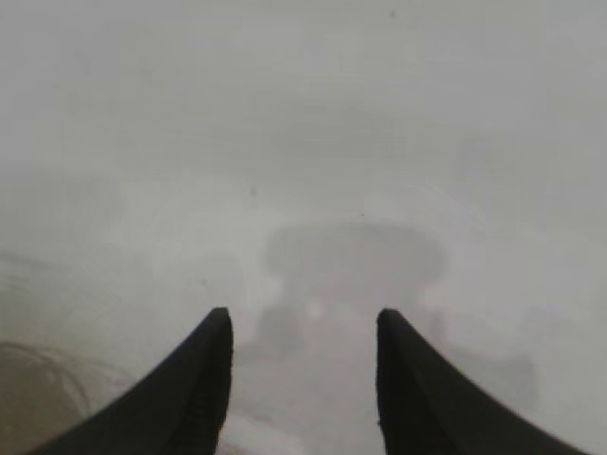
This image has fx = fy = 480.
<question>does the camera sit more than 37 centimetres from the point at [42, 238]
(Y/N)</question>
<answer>N</answer>
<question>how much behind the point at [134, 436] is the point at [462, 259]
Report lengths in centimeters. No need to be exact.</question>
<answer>17 centimetres</answer>
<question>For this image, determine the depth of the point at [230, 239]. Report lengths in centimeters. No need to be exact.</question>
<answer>25 centimetres</answer>
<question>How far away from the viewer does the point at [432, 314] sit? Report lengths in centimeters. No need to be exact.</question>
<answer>23 centimetres</answer>
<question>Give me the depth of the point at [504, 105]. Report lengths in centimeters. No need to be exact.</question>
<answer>25 centimetres</answer>
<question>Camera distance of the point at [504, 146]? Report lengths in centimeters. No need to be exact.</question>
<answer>24 centimetres</answer>
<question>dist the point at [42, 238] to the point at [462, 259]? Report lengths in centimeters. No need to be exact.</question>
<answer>22 centimetres</answer>
